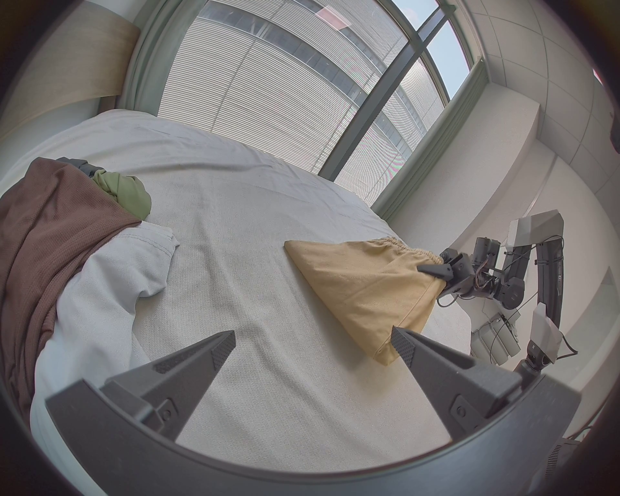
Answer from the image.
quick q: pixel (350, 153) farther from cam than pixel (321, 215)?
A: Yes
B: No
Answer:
A
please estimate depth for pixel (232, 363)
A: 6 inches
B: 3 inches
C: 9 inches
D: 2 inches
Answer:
A
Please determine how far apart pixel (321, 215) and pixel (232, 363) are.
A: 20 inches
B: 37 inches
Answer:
A
